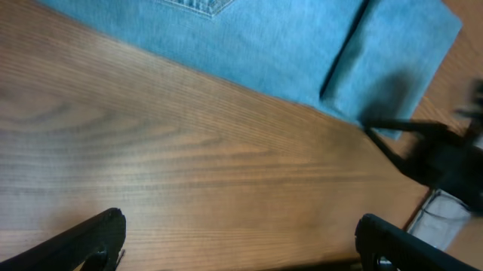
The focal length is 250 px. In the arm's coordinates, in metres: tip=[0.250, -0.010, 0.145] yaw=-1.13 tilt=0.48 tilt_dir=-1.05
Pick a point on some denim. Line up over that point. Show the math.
Denim: pixel (341, 56)
Going straight down, the gripper lands at: (160, 109)
Gap right in the picture ~ 0.212 m
Gap up in the picture ~ 0.040 m
Picture right, in the arm's axes = (cos(yaw), sin(yaw)) = (cos(-1.13), sin(-1.13)) = (0.427, -0.904)
Picture up, in the arm's axes = (-sin(yaw), cos(yaw)) = (0.904, 0.427)
Move = gap right * picture right + gap up * picture up = 0.212 * (0.427, -0.904) + 0.040 * (0.904, 0.427) = (0.127, -0.175) m
New position = tip + move = (0.250, -0.010) + (0.127, -0.175) = (0.377, -0.185) m
Distance to move = sqrt(0.127**2 + (-0.175)**2) = 0.216 m
Already lined up (within 0.02 m)? 0.216 >= 0.02, so no
